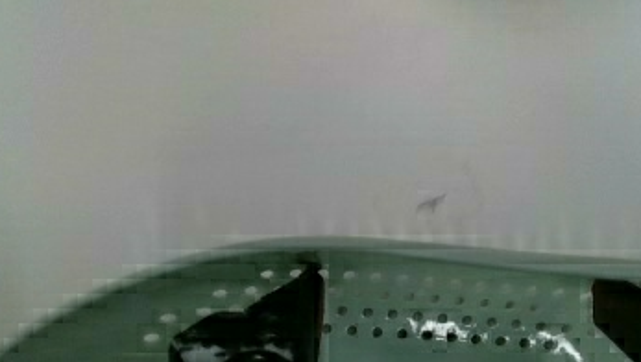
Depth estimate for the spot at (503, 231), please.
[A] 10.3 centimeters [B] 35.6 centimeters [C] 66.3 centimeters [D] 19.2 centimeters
D
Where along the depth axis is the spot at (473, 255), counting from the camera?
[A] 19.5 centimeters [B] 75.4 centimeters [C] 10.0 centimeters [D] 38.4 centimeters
A
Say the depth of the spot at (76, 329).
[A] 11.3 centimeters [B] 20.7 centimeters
B
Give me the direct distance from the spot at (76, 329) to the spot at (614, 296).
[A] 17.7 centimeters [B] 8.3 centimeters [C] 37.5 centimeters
A
